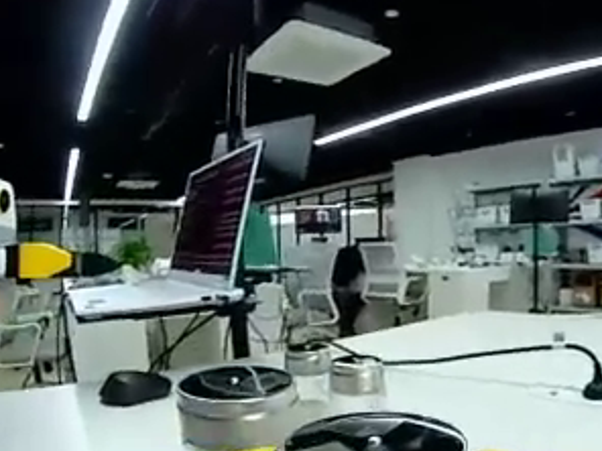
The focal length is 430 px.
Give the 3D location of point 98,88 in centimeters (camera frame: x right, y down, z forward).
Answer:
(-208.2, -139.0, 384.7)

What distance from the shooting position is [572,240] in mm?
4470

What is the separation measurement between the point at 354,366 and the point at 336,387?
0.072ft

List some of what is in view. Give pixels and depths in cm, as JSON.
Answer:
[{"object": "mouse", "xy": [133, 387], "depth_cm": 48.4}]

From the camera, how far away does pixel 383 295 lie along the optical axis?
3699 mm

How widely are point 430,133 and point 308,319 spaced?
3479 millimetres

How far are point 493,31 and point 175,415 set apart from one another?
11.886 ft

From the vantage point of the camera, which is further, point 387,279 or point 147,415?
point 387,279

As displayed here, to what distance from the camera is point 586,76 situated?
11.922ft

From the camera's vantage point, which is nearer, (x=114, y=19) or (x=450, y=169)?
(x=114, y=19)

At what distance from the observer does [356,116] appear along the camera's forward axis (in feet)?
15.737

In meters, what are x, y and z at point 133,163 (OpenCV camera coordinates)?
(-2.283, -0.853, 5.457)

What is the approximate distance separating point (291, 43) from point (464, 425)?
3190 mm

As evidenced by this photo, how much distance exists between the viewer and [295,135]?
210.1 centimetres

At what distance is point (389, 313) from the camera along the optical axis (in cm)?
374.9

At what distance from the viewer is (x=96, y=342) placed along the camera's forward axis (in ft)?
5.838

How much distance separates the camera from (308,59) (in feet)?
11.144

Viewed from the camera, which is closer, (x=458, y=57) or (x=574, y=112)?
(x=458, y=57)
